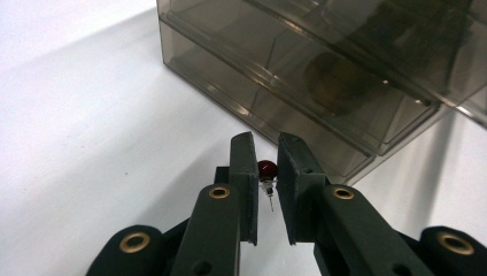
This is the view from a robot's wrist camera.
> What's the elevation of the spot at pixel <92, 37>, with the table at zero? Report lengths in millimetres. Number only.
0
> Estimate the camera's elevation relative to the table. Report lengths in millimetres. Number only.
118
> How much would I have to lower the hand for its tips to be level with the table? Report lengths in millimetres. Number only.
22
